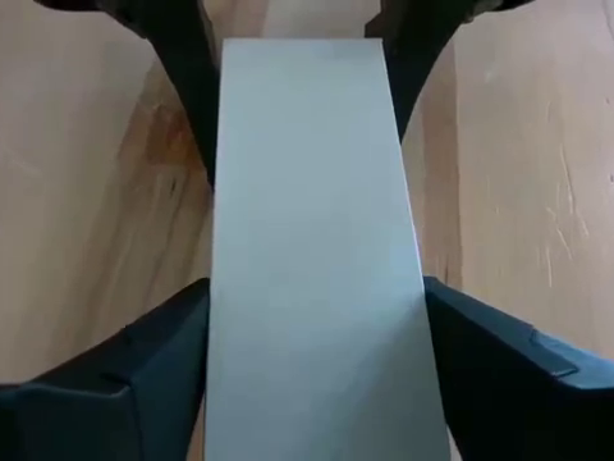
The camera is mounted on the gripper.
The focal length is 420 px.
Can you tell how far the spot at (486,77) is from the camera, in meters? 0.181 m
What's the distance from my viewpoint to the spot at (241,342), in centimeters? 8.8 cm
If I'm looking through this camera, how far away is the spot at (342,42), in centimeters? 12.9 cm
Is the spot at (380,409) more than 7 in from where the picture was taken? no
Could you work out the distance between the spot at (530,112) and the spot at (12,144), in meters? 0.209 m
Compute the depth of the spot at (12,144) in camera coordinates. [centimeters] 15.3 cm
